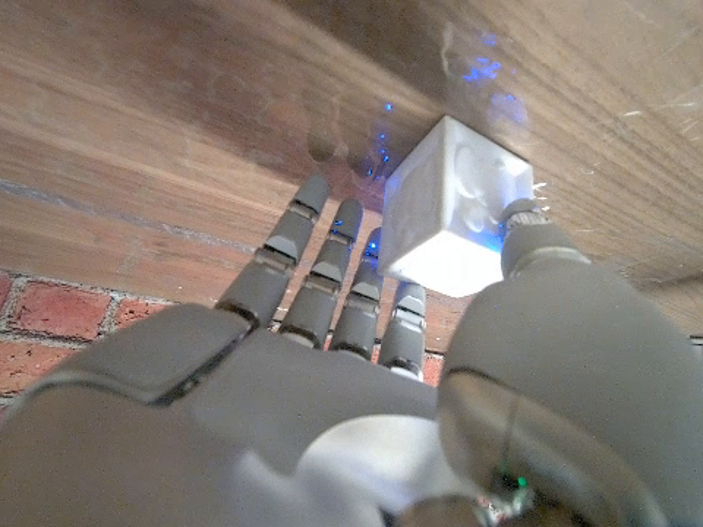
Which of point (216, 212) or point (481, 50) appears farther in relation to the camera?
point (216, 212)

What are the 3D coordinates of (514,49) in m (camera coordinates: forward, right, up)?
(0.107, 0.055, 0.066)

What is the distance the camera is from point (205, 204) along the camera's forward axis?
0.226 meters

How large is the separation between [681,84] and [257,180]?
19.1cm

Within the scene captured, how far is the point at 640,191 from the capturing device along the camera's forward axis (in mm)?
161

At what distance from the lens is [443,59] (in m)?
0.113

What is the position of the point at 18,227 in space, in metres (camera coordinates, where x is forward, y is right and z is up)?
(0.299, -0.278, 0.027)

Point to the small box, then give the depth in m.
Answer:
[453, 212], 0.112 m

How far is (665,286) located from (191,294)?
529mm

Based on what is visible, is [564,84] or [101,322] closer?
[564,84]

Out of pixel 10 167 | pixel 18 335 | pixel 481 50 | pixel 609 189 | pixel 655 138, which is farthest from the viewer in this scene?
pixel 18 335

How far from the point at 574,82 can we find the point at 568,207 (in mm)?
86

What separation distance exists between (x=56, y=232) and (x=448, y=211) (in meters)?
0.340

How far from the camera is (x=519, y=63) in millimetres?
111

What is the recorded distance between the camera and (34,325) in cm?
42.3

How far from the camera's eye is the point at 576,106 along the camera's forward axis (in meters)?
0.122

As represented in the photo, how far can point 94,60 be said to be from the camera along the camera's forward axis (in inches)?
5.30

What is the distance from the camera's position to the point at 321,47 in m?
0.116
